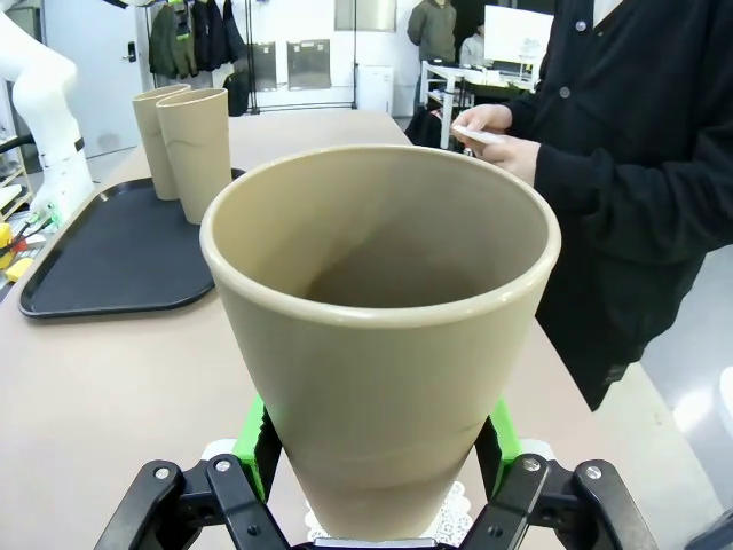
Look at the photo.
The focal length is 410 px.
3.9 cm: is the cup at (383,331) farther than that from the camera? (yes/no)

Yes

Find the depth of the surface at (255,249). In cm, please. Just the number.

10.8

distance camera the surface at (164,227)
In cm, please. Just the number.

48.7

